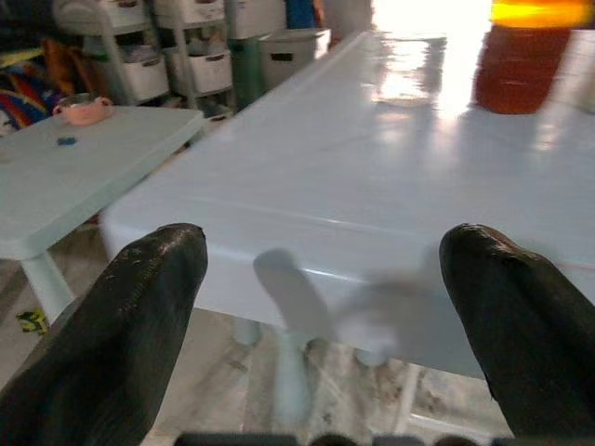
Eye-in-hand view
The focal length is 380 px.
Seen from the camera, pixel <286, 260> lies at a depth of 16.0 centimeters.
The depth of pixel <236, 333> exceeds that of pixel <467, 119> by 68.4 centimeters.
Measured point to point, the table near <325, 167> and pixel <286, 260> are 9.3 centimeters apart.
